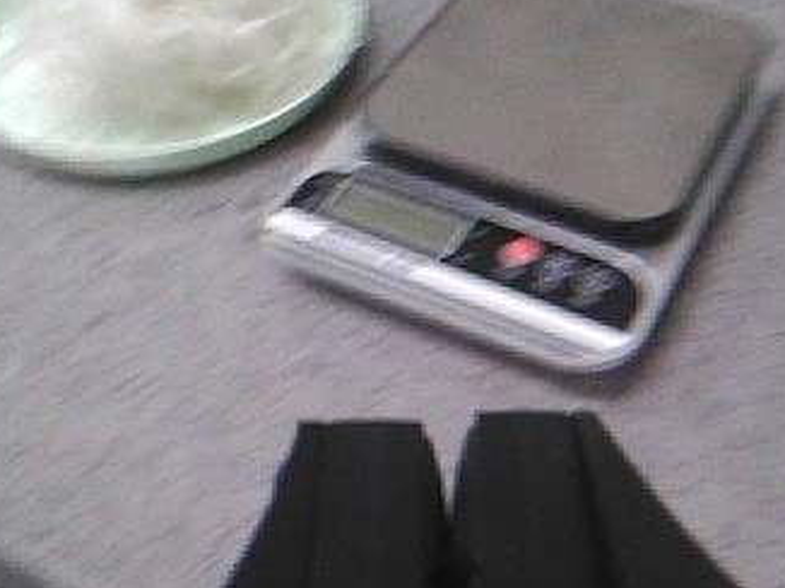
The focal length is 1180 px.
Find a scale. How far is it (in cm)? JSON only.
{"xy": [533, 169], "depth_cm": 44.1}
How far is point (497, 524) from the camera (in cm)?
9.6
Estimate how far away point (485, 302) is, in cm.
41.0
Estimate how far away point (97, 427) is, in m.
0.396
